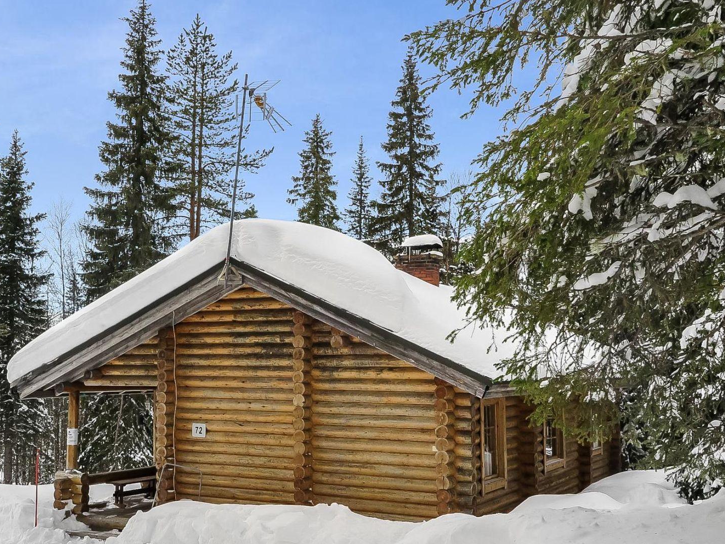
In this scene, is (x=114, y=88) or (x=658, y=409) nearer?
(x=658, y=409)

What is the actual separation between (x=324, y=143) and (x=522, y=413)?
24418 mm

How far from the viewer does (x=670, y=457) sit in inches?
260

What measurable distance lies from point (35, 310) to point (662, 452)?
2282cm

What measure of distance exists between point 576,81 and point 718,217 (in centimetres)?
144

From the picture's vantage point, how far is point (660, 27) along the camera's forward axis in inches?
186

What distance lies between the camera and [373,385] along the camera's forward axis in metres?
10.3

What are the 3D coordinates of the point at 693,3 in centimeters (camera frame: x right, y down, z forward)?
(222, -179, 454)

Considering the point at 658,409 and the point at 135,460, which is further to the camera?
the point at 135,460

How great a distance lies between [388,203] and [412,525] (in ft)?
71.2

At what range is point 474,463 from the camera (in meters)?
9.76

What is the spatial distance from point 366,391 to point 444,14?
246 inches

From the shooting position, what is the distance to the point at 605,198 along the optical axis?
5.44 metres

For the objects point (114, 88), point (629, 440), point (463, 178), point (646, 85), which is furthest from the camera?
point (463, 178)

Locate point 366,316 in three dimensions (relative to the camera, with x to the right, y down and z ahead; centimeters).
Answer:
(6, 67, 970)

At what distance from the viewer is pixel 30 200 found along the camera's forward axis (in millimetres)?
25102

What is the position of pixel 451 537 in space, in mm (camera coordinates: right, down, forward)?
(858, 2571, 6180)

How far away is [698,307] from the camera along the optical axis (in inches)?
240

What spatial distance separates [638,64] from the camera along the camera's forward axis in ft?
13.5

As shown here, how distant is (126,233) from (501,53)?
753 inches

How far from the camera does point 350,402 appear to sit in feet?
34.2

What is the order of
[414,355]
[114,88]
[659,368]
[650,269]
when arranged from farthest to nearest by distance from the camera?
1. [114,88]
2. [414,355]
3. [659,368]
4. [650,269]

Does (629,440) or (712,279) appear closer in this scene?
(712,279)
